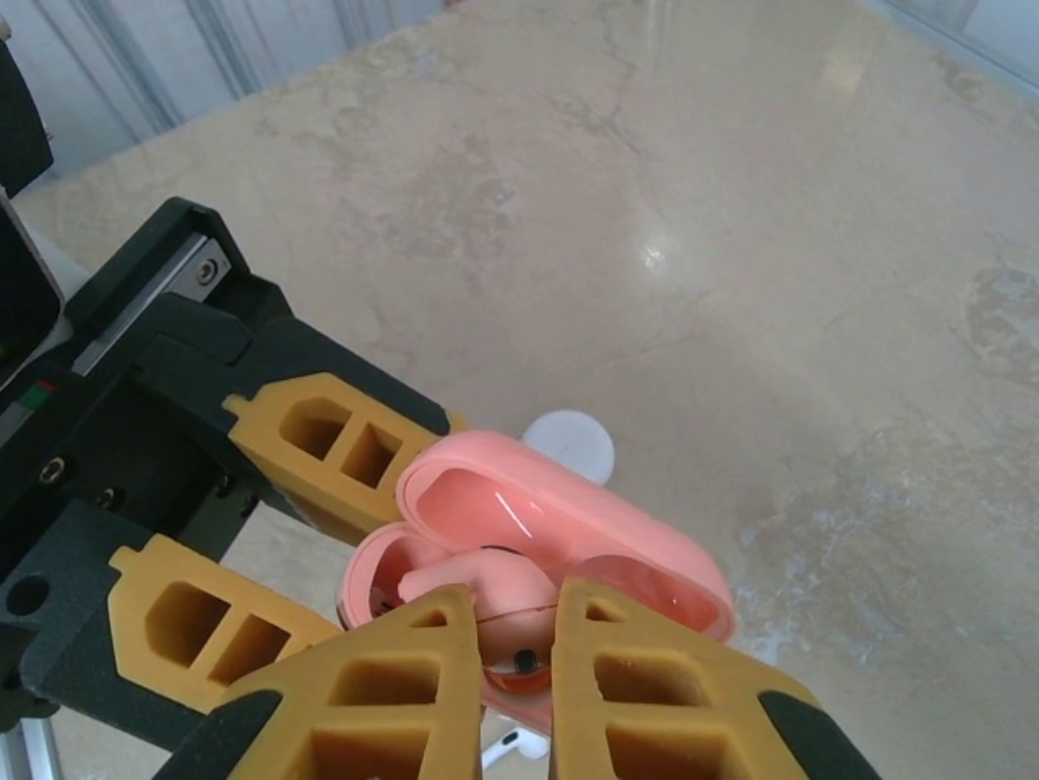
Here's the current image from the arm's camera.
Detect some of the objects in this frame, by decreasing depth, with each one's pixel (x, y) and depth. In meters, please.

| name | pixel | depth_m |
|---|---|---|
| white round disc | [572, 439] | 0.332 |
| white earbud | [531, 745] | 0.276 |

